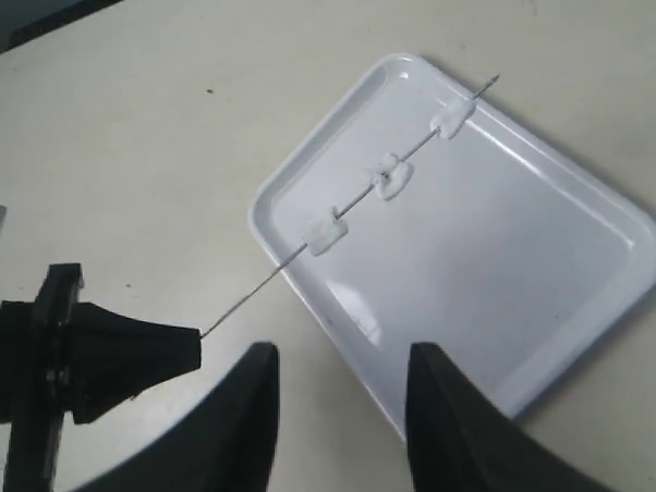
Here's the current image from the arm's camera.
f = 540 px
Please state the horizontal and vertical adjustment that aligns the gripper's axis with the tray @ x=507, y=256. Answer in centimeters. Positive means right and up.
[10.5, -5.8]

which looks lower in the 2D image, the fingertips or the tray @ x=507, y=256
the fingertips

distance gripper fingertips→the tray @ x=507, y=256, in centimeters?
24.6

